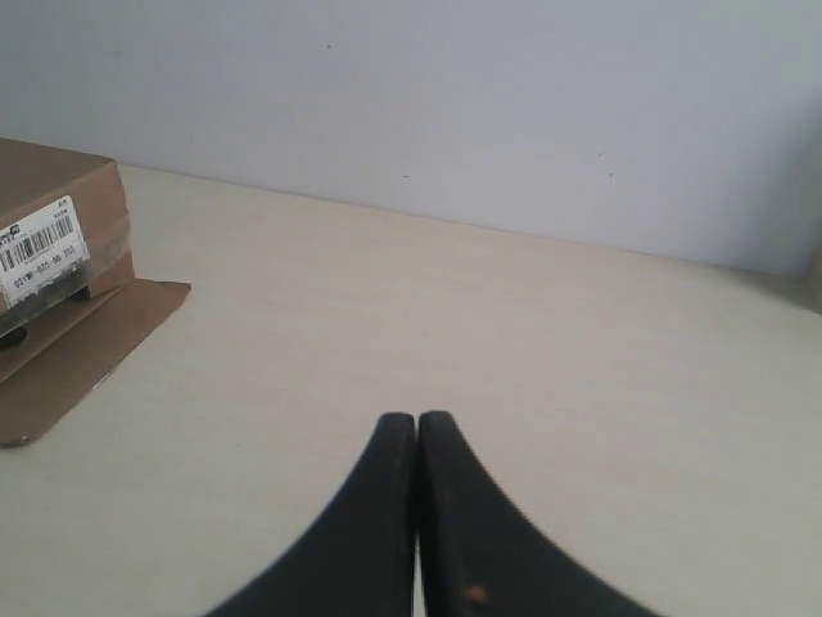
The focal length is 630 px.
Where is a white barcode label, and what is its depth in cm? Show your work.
Pixel: (44, 247)
Edges: (22, 219), (53, 280)
Apparent size = √((53 - 22)² + (280 - 219)²) = 68 px
True size ≈ 4.6 cm
Distance from the camera = focal length · true size / apparent size = 630 · 4.6 / 68 = 42.6 cm
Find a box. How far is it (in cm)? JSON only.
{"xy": [75, 307], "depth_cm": 46.1}
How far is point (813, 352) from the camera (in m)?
0.533
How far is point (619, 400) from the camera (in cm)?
44.8
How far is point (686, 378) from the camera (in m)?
0.480
